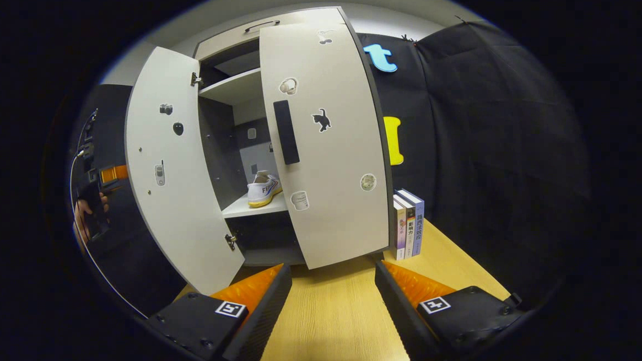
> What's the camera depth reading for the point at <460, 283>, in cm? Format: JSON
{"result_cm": 30.6}
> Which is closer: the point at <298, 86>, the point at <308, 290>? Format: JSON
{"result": "point at <298, 86>"}
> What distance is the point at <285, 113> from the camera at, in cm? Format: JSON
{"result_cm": 32.4}
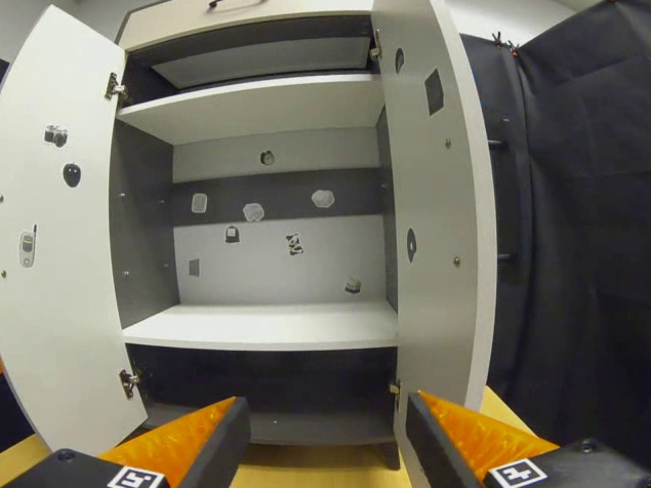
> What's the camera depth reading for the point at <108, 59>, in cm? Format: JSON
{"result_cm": 40.1}
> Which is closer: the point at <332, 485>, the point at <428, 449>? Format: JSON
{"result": "point at <428, 449>"}
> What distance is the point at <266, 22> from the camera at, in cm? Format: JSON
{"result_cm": 45.3}
